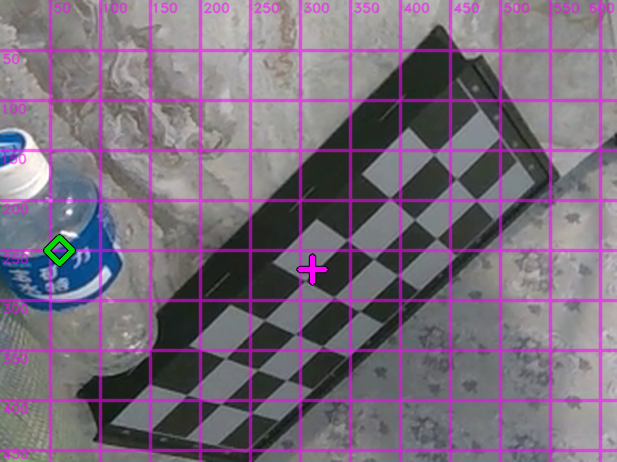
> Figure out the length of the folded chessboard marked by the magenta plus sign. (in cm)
35.2 centimetres.
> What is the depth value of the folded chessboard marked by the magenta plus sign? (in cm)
49.2 centimetres.
